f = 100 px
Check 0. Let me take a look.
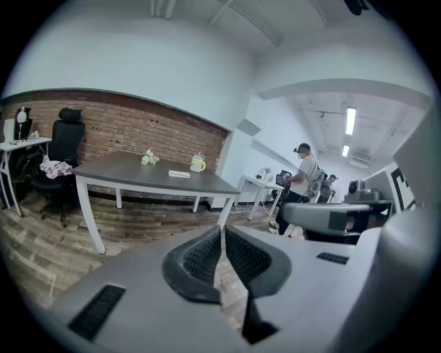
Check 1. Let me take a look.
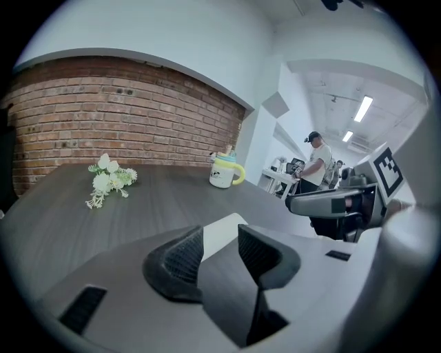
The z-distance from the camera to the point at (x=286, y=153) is 2.183 m.
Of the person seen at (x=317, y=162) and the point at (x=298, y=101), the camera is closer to the person seen at (x=317, y=162).
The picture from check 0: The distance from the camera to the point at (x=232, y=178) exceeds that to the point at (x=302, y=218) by 1.677 m.
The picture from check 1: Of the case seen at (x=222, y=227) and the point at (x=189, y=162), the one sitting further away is the point at (x=189, y=162).
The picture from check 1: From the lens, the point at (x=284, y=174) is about 1.612 m away.
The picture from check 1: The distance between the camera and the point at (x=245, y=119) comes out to 1.030 m.
